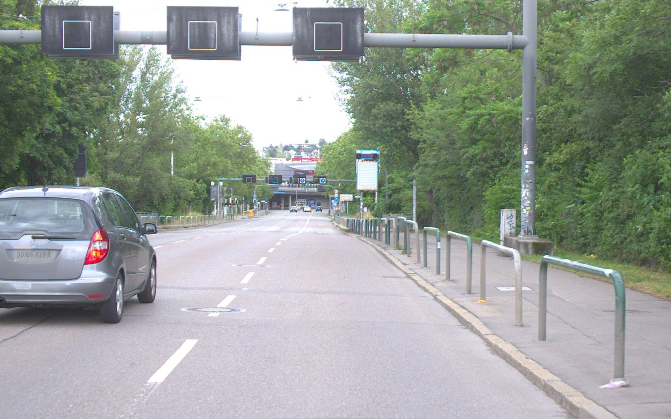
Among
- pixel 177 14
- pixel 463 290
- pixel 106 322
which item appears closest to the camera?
pixel 106 322

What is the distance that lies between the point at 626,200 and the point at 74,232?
52.3 ft

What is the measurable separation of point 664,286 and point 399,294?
4.25m

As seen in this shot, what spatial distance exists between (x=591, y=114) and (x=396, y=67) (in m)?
40.5

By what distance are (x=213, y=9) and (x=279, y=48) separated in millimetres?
1963

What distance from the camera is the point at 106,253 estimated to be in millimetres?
12826

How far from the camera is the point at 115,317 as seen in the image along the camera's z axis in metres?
12.9

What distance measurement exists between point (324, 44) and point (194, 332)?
700 inches

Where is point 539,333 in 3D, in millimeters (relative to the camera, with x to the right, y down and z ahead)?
(2302, 1421, 13350)

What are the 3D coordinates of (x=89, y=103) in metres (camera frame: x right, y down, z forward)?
(-12.42, -5.14, 61.10)

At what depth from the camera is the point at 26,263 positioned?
12591 millimetres

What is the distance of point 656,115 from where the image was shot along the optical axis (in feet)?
79.9

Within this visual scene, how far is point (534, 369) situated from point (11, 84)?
38.2 metres

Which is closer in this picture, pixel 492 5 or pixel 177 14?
pixel 177 14

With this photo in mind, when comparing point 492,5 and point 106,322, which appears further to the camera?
point 492,5

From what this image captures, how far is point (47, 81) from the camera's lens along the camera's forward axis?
148 feet

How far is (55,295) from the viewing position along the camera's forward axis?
1241 centimetres

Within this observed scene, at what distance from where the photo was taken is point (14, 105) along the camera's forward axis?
4702 cm

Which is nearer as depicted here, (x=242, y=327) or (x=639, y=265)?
(x=242, y=327)

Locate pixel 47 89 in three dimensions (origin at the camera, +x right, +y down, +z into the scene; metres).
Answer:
(-10.81, -4.33, 45.27)

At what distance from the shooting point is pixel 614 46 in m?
22.5

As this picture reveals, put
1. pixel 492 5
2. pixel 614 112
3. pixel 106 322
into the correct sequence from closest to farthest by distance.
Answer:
pixel 106 322, pixel 614 112, pixel 492 5

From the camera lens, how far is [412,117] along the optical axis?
72669 mm
